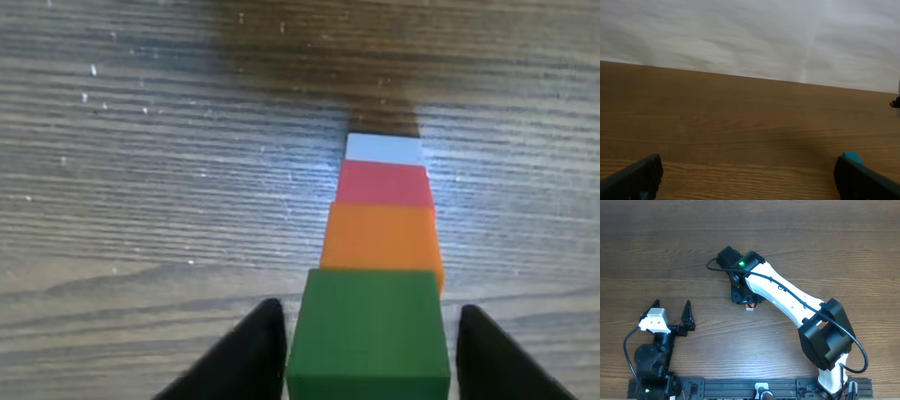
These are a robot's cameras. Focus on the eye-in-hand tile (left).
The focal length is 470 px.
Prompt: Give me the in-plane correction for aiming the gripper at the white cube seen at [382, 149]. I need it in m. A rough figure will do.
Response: Right by 0.00 meters / up by 0.01 meters

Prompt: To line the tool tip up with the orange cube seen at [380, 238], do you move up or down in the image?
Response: Up

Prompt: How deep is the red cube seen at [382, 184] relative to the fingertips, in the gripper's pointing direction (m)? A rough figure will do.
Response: Approx. 0.04 meters

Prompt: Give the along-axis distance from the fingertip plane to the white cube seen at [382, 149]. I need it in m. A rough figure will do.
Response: Approx. 0.07 meters

